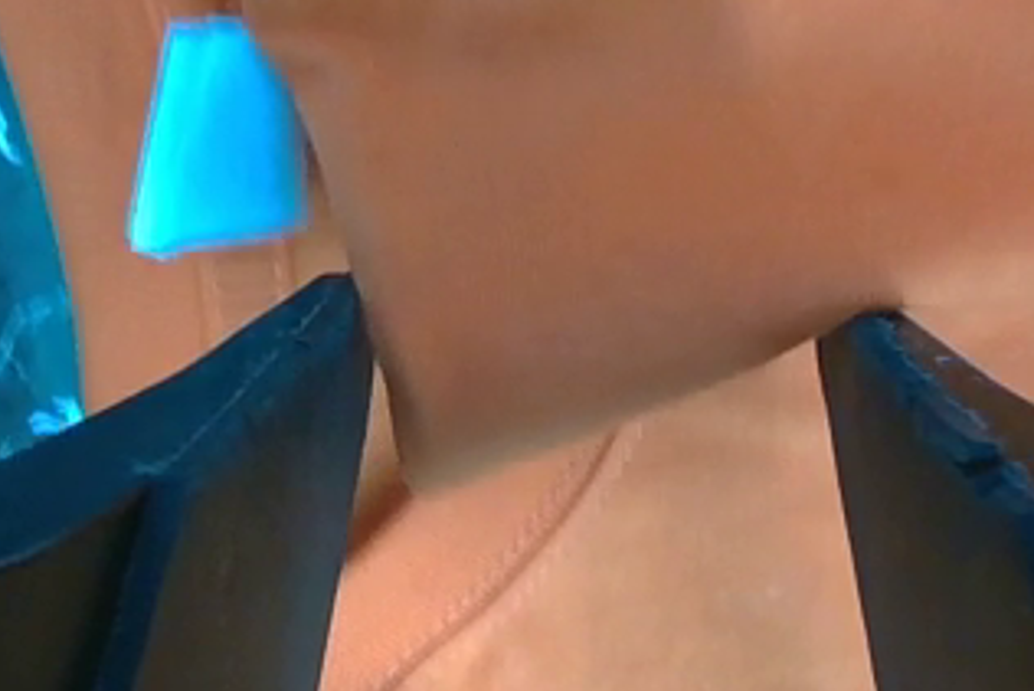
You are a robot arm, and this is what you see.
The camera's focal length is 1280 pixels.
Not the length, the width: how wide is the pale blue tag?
17 millimeters
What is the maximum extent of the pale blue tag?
26 millimeters
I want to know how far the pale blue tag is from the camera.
145 millimeters
